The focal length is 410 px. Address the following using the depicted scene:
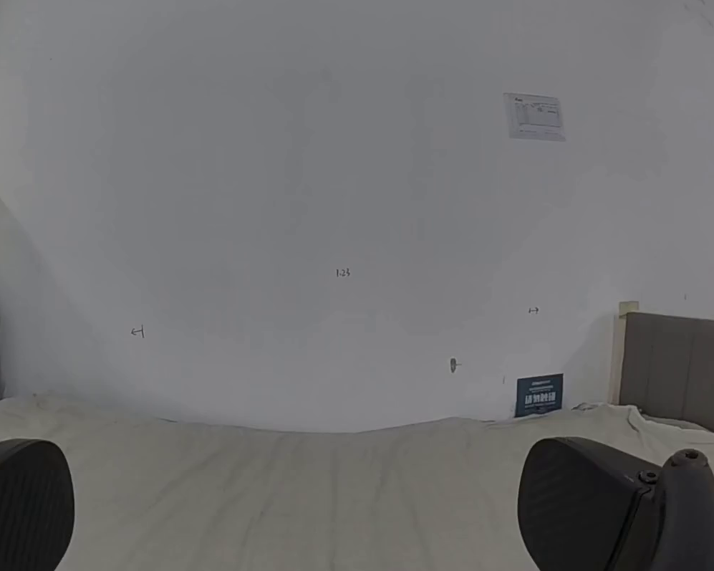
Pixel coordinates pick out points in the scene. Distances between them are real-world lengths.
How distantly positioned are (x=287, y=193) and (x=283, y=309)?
13.54 inches

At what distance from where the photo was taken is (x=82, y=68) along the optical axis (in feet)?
3.620

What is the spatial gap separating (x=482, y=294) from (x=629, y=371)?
0.560 meters

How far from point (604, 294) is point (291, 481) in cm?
114.1

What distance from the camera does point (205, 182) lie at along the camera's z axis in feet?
3.782

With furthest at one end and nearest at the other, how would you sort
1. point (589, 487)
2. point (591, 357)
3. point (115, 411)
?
1. point (591, 357)
2. point (115, 411)
3. point (589, 487)

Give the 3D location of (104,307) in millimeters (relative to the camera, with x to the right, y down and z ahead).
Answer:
(-804, 89, 1136)

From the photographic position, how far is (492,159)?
1.215m

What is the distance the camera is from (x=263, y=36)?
3.780 feet

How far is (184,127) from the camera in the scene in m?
1.142

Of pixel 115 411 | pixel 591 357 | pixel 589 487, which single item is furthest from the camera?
pixel 591 357

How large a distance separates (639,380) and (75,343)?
179.9 centimetres

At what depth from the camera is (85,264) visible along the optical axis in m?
1.128

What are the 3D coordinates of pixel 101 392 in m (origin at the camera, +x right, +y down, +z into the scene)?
(-0.825, 0.379, 1.134)

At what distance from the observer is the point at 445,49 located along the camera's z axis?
3.920 ft

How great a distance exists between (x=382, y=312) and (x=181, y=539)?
0.818 meters

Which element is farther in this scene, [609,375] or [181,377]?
[609,375]

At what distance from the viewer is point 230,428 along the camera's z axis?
1.088 m

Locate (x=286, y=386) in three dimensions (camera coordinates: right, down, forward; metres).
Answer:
(-0.202, 0.303, 1.176)

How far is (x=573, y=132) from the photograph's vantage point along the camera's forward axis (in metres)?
1.232

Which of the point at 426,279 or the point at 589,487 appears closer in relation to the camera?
the point at 589,487

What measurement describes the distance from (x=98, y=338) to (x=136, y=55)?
1.000 m
